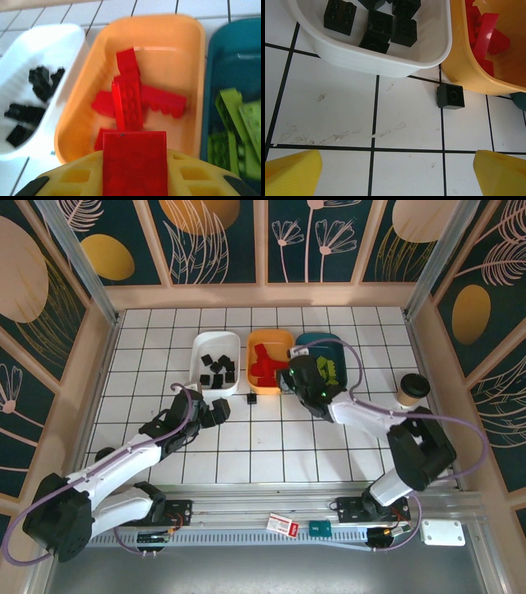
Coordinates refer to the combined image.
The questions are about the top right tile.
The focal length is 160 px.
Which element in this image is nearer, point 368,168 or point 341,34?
point 368,168

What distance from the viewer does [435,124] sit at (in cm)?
22.4

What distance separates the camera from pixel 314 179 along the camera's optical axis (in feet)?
0.29

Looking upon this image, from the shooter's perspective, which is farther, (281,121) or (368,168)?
(368,168)

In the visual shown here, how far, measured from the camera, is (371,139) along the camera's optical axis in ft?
0.61

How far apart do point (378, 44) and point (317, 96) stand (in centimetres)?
9.0

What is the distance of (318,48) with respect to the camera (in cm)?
15.8

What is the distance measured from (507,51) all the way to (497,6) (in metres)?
0.10

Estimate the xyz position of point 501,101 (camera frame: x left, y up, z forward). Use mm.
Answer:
(-197, -5, 295)

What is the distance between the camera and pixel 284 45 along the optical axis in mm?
172

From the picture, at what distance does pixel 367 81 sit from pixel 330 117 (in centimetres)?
6.2

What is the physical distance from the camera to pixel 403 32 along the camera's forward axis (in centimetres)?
21.5

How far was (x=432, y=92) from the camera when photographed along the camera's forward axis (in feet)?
0.77

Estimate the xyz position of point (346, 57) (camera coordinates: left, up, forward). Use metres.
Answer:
(0.046, 0.040, 0.154)

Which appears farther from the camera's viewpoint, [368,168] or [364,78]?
[364,78]

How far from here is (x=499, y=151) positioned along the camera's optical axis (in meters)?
0.26

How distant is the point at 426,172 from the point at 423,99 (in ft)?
0.31
